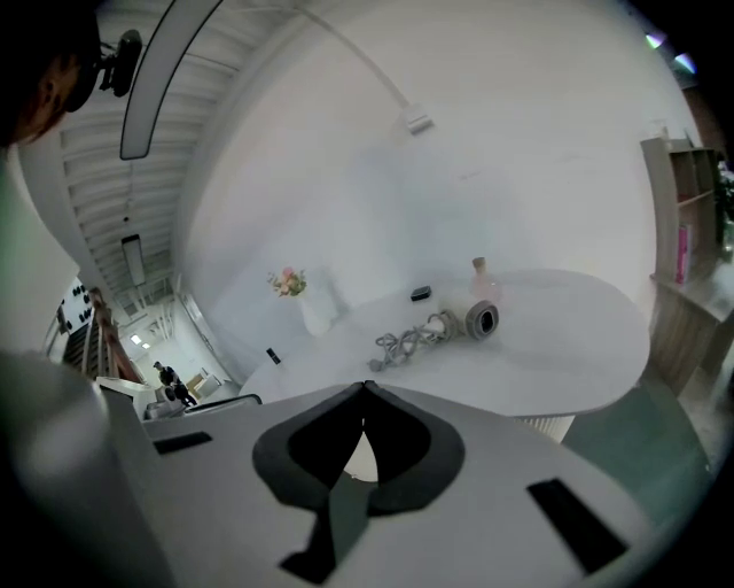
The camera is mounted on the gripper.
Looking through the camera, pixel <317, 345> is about sixty-four centimetres away.
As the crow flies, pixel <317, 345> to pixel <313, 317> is eleven centimetres.
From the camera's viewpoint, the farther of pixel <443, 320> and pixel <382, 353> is pixel <382, 353>.
